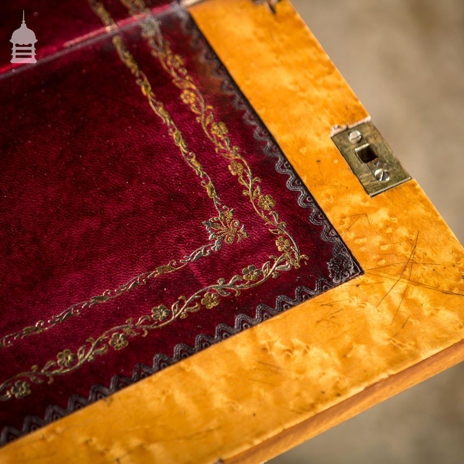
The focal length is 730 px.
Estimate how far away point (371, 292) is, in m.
0.321
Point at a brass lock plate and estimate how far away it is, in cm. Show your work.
Pixel: (370, 158)
Edge pixels: (345, 129), (394, 186)
Apparent span = √((394 − 345)² + (186 − 129)²) = 75 px
Actual span ≈ 3.5 cm
Depth = focal length × actual span / apparent span = 730 × 3.5 / 75 = 34.1 cm
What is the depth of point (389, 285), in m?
0.321
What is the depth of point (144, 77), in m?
0.365
